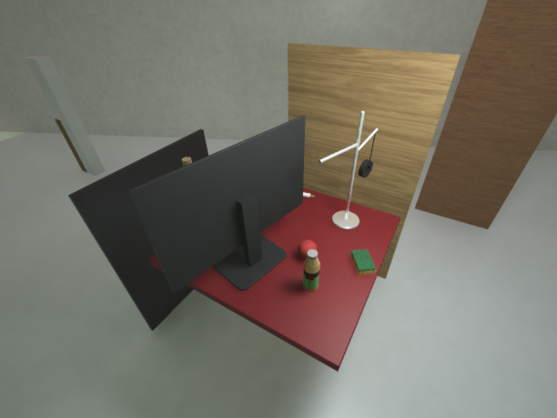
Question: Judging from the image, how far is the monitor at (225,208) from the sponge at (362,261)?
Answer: Roughly 48.9 centimeters

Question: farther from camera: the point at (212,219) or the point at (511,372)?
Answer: The point at (511,372)

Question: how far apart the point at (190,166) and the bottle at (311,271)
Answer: Roughly 44.2 centimeters

